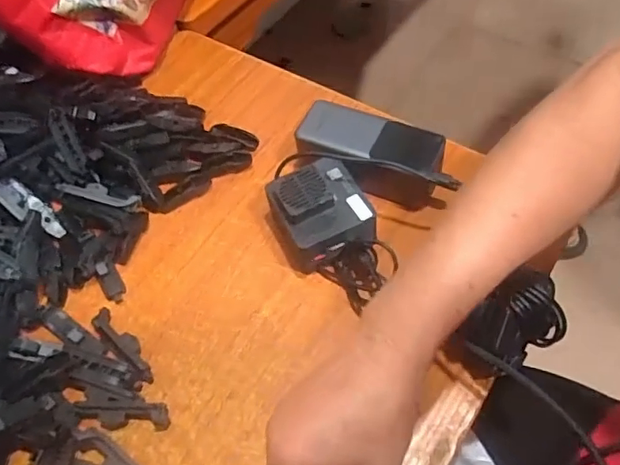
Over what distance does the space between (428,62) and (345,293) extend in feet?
4.115

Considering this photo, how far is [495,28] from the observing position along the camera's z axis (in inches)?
60.17

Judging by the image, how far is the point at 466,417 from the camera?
1.307 ft

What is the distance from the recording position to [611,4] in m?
1.604

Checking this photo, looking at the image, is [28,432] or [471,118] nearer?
[28,432]

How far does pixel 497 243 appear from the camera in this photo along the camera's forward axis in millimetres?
306

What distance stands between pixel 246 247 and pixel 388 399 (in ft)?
0.774

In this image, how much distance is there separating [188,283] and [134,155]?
0.473 feet

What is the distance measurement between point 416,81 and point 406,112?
0.101 m

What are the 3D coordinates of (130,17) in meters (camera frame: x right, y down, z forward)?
(-0.187, -0.226, 0.569)

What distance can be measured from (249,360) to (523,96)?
1429 mm

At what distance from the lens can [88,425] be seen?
0.418 metres

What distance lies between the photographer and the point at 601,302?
3.410 feet

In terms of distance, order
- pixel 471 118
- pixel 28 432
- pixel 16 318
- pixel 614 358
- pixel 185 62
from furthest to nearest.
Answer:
1. pixel 471 118
2. pixel 614 358
3. pixel 185 62
4. pixel 16 318
5. pixel 28 432

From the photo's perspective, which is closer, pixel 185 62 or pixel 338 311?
pixel 338 311

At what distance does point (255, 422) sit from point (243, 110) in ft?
1.041

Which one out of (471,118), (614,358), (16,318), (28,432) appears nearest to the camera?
(28,432)

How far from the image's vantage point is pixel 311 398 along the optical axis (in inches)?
12.09

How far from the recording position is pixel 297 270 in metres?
0.475

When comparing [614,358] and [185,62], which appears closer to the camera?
[185,62]

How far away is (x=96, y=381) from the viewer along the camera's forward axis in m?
0.426

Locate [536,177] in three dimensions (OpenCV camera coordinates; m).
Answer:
(0.131, -0.032, 0.312)

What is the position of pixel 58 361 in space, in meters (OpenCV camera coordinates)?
(-0.193, 0.099, 0.431)
